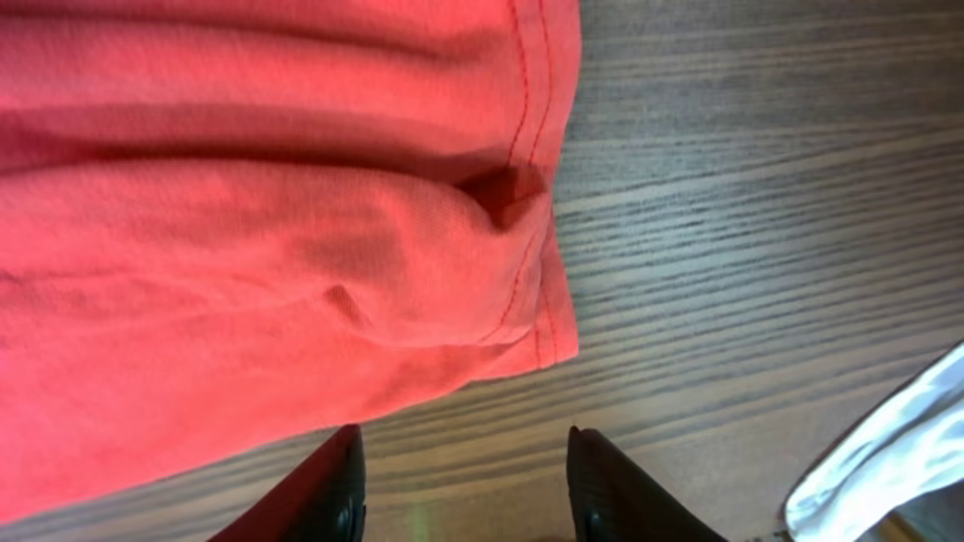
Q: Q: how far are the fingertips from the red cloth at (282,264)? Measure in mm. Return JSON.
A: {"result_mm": 61}
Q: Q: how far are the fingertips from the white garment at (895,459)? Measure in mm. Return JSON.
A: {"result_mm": 308}
